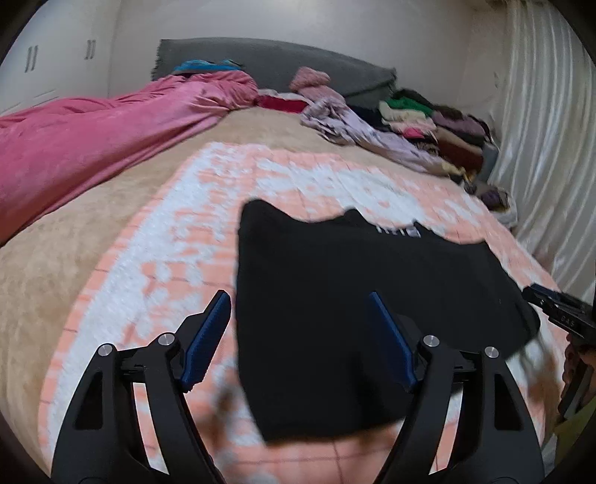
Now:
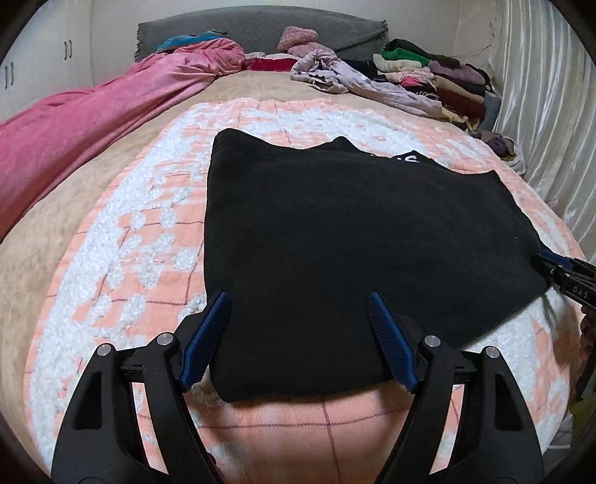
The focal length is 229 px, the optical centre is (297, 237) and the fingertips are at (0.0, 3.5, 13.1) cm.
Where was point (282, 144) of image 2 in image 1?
[298, 209]
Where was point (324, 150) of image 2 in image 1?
[338, 225]
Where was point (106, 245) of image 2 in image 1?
[130, 291]
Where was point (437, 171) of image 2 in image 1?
[434, 244]
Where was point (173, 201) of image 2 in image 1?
[197, 258]
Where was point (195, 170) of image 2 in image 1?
[217, 227]
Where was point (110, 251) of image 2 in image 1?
[135, 299]
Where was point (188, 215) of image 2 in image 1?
[214, 276]
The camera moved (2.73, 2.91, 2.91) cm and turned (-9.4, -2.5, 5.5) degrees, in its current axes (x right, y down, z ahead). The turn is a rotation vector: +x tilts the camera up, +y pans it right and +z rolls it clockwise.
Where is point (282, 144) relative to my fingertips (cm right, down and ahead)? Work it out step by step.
Match in image 1: (298, 209)
Lens distortion: too large to triangulate
Estimated depth ≈ 29.6 cm
Right of the camera ≈ -2.1 cm
Down from the camera ≈ -12.7 cm
From the fingertips = (right, down, depth) − fingertips = (-2.1, -12.7, 29.6) − (0.0, 3.5, 13.1) = (-2.1, -16.2, 16.5) cm
Between the fingers? no
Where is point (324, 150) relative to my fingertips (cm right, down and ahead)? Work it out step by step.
Match in image 1: (338, 225)
Lens distortion: too large to triangulate
Estimated depth ≈ 22.7 cm
Right of the camera ≈ 2.8 cm
Down from the camera ≈ -9.0 cm
From the fingertips = (right, down, depth) − fingertips = (2.8, -9.0, 22.7) − (0.0, 3.5, 13.1) = (2.8, -12.5, 9.6) cm
Between the fingers? no
